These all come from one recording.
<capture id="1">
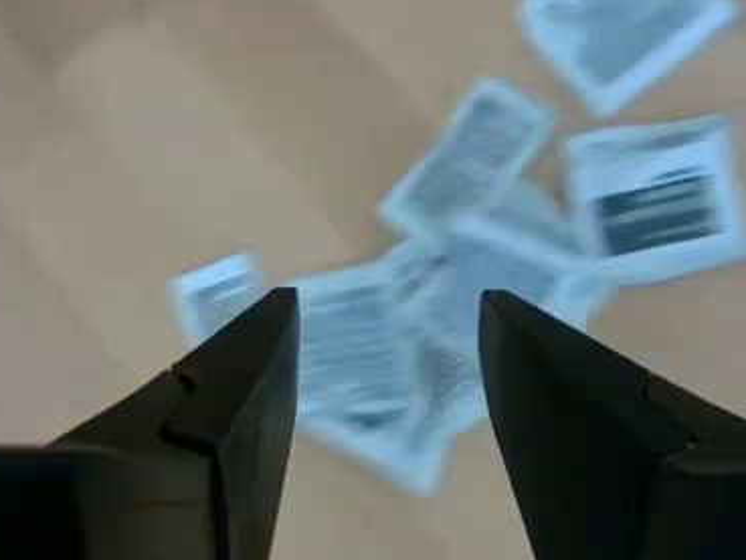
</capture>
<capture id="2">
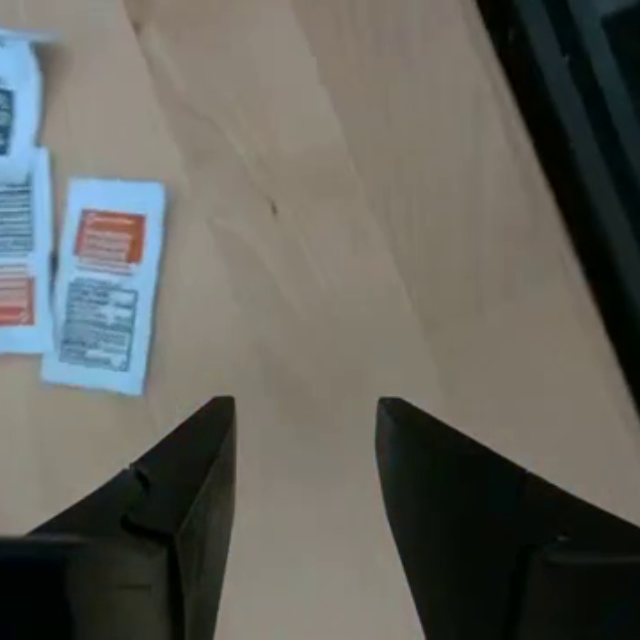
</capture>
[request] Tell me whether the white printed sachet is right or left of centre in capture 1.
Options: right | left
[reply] right
